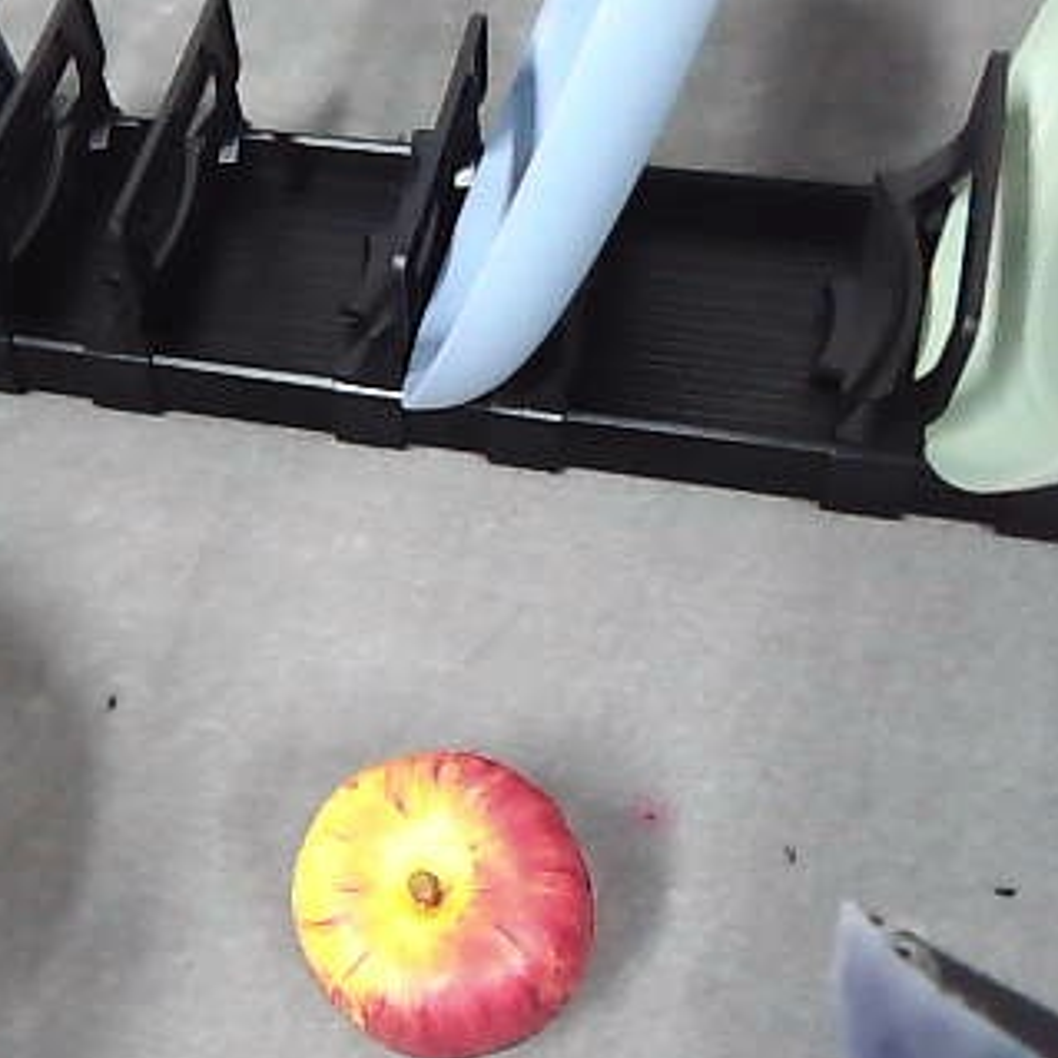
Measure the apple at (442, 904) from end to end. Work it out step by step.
Real size ≈ 6.9 cm
Edges: (395, 760), (491, 1049)
Size in the image = √((491 − 395)² + (1049 − 760)²) = 305 px
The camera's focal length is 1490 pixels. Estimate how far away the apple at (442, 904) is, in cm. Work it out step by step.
Distance from the camera = focal length × real size ÷ size in the image = 1490 × 6.9 ÷ 305 = 33.7 cm
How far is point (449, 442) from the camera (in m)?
0.466
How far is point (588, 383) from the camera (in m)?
0.470
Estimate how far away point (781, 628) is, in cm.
42.7
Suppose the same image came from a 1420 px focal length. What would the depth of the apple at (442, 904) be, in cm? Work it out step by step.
Distance from the camera = focal length × real size ÷ size in the image = 1420 × 6.9 ÷ 305 = 32.1 cm
